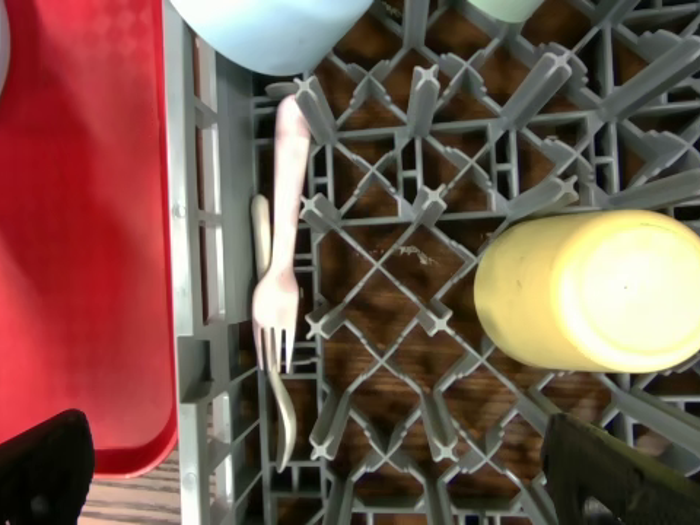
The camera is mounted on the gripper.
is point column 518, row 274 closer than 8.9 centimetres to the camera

No.

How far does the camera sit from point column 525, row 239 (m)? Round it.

0.21 metres, roughly.

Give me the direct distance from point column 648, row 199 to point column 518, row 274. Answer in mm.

Looks like 80 millimetres.

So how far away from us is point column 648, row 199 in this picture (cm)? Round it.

About 23 centimetres.

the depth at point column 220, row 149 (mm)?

About 240 millimetres from the camera.

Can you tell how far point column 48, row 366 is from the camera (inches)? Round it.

12 inches, roughly.

